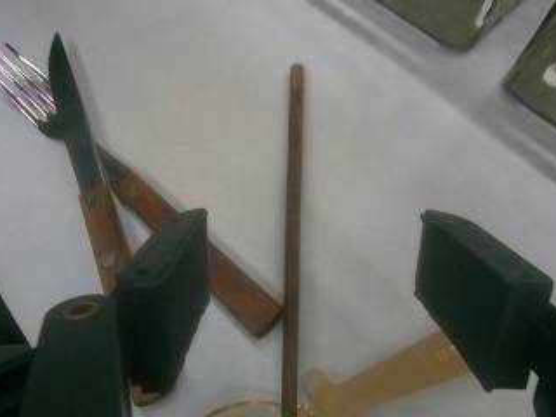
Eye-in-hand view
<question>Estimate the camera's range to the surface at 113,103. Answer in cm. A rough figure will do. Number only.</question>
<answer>21</answer>
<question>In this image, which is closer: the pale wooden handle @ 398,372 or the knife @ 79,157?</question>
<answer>pale wooden handle</answer>
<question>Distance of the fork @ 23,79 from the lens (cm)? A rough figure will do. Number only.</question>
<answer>20</answer>
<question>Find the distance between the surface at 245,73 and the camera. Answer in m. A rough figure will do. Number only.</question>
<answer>0.21</answer>
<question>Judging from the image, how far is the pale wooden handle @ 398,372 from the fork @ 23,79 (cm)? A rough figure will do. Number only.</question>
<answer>24</answer>
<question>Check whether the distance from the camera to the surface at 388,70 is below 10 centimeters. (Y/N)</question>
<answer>N</answer>
